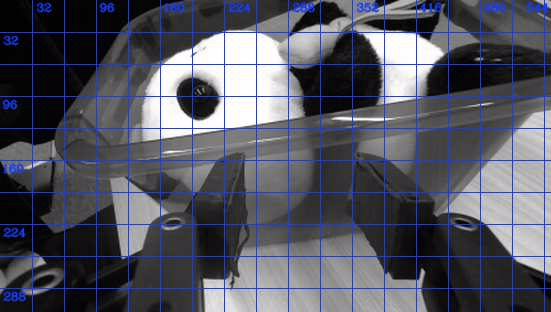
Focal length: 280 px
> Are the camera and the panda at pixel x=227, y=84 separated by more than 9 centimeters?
Yep
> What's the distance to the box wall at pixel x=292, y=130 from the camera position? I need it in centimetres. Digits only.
9.5
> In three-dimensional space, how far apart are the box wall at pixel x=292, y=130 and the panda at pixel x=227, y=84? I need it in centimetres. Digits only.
7.4
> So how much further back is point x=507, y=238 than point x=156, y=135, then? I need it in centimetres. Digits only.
3.2
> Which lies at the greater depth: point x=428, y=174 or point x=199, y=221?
point x=428, y=174
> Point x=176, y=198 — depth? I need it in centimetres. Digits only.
15.1
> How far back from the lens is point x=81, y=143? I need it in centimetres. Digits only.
11.0
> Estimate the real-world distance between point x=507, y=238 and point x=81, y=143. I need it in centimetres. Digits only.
25.7
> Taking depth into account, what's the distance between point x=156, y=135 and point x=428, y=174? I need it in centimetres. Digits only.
15.4
